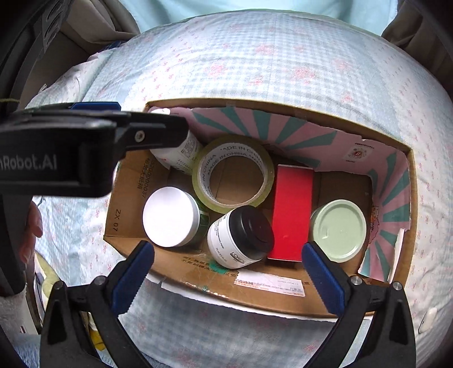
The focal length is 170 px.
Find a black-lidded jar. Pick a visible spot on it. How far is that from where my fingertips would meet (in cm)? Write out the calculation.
Where the fingertips would meet: at (228, 241), depth ≈ 12.9 cm
Black-lidded jar: at (241, 237), depth ≈ 14.2 cm
Ahead = object depth - fingertip depth = 14.2 - 12.9 = 1.3 cm
Right of the fingertips ≈ 1.1 cm
Down from the fingertips ≈ 0.0 cm
Total distance = √(ahead² + right² + down²) = √(1.3² + 1.1² + 0.0²) = 1.7 cm
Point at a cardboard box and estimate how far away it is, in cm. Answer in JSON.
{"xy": [140, 175], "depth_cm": 19.5}
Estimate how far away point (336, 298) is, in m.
0.061
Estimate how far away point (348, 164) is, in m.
0.173
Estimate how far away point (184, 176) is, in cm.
24.1
